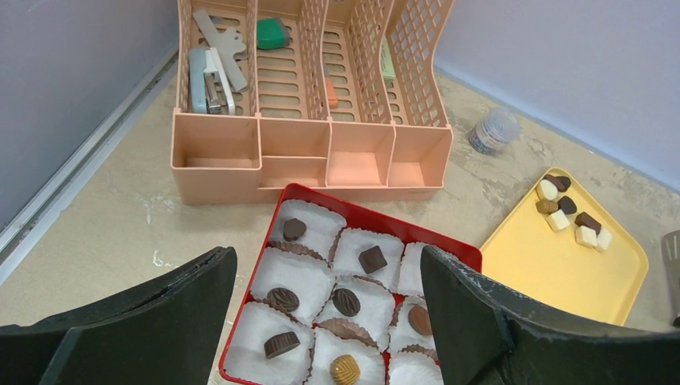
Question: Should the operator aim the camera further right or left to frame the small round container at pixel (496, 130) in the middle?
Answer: right

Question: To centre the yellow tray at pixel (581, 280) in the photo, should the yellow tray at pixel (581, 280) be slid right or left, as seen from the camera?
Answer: left

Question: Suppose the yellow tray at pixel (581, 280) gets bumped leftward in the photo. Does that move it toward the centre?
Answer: yes

